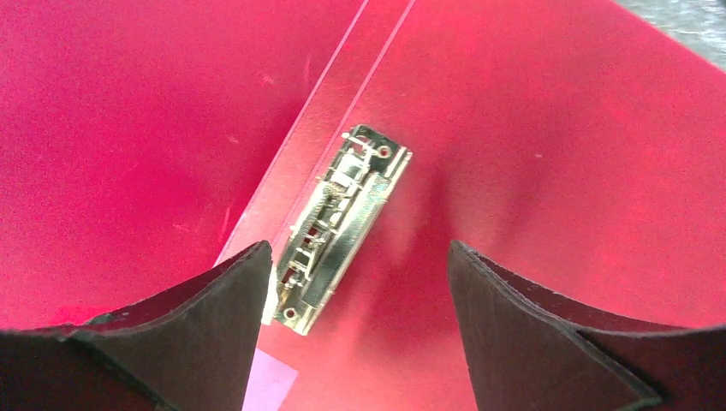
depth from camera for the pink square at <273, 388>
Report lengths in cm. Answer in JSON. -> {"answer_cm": 17.8}
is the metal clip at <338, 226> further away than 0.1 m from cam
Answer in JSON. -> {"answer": true}
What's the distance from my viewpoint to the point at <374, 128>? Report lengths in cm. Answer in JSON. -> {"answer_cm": 17.2}
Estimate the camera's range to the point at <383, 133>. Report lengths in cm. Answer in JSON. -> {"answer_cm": 17.2}
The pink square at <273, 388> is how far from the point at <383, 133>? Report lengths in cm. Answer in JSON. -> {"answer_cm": 13.3}
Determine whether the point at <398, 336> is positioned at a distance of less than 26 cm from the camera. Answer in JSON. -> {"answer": true}
